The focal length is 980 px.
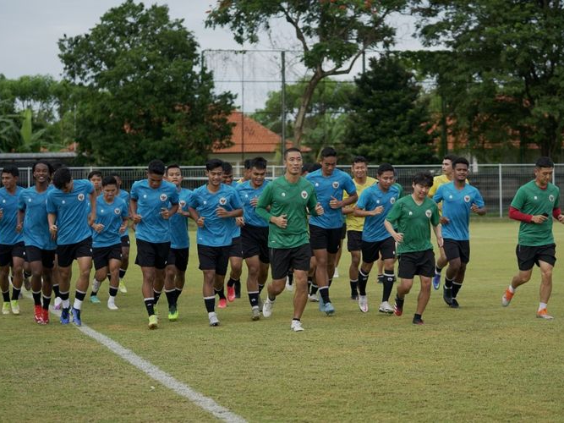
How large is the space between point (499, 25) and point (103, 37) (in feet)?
60.7

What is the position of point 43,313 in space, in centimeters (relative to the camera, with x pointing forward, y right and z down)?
(1257, -305, 130)

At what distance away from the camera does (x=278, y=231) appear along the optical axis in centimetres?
1167

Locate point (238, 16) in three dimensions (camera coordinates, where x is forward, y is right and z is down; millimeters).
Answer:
(46938, -2059, -9305)

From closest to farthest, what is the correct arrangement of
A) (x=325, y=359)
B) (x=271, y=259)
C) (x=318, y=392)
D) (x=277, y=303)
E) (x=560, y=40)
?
(x=318, y=392), (x=325, y=359), (x=271, y=259), (x=277, y=303), (x=560, y=40)

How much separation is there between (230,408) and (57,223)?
5.73 meters

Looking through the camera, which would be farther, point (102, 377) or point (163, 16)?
point (163, 16)

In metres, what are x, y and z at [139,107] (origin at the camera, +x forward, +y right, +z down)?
(46.10, -6.70, -4.86)

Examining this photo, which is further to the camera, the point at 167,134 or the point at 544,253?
the point at 167,134

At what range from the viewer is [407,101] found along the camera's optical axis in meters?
47.6

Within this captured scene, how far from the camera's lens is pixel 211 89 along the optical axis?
46939 mm

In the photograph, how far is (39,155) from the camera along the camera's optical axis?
1951 inches

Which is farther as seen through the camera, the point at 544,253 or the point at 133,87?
the point at 133,87

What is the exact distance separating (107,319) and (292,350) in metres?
3.94

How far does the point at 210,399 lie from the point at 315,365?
1666 millimetres

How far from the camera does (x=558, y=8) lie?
44.8 meters

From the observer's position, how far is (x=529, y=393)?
7.65 meters

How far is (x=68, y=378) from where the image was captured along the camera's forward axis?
855 cm

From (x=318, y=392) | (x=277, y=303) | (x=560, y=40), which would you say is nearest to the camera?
(x=318, y=392)

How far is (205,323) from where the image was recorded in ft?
40.4

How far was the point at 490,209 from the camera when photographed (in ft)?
139

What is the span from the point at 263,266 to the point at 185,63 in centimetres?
3245

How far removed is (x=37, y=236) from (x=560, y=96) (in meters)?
35.8
